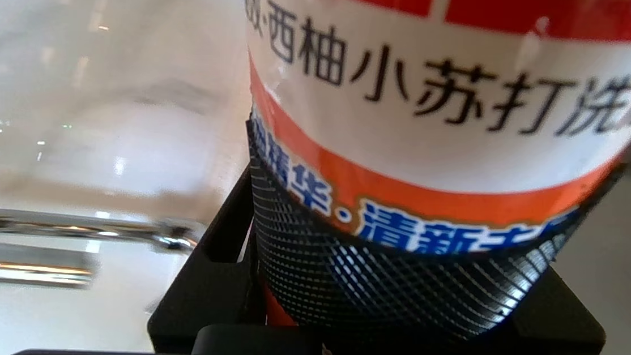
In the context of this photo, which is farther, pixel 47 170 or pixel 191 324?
pixel 47 170

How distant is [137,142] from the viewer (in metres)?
0.461

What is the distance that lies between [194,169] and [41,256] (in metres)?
0.284

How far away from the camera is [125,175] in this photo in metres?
0.460

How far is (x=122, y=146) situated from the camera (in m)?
0.451

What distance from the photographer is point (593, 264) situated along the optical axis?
0.415 meters

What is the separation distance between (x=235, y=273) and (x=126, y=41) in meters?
0.431

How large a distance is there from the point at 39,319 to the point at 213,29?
410mm

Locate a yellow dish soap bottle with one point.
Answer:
(446,77)

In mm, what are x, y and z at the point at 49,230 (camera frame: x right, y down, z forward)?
(-270, 54, 377)

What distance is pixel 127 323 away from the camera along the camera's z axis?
1.659 ft

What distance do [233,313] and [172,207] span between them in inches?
18.47

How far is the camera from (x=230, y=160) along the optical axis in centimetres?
54.9

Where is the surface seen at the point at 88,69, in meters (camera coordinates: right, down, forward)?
(-0.251, -0.119, 0.407)

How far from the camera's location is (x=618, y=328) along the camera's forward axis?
1.273ft

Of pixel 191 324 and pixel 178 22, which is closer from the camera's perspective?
pixel 191 324

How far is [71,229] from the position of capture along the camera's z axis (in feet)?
1.291
